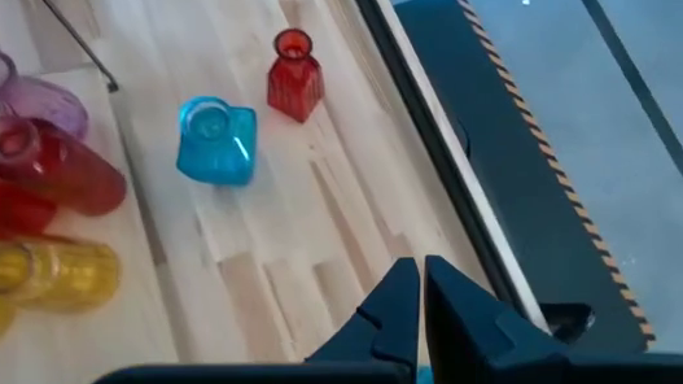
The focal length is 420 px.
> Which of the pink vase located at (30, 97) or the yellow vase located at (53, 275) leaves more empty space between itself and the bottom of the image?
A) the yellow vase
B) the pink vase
B) the pink vase
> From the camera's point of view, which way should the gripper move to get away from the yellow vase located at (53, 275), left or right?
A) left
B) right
B) right
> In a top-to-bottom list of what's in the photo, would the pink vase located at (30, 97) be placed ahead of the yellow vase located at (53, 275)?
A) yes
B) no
A) yes
